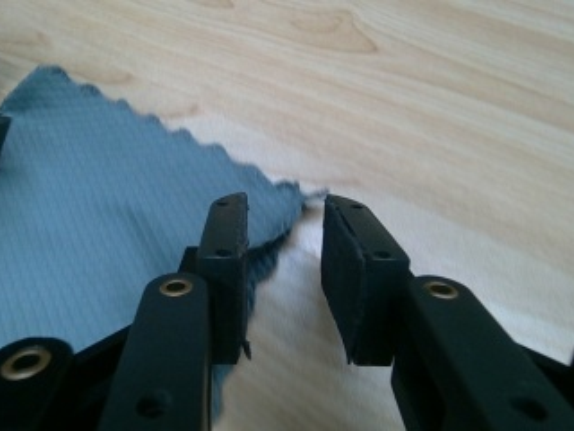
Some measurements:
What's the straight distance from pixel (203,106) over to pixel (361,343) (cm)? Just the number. 10.7
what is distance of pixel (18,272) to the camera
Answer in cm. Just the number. 9.6
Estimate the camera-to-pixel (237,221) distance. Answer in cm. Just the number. 8.2
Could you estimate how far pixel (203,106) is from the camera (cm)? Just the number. 14.6
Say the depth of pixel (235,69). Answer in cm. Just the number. 15.6
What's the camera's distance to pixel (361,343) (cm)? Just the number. 7.7
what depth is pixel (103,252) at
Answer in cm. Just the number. 9.9
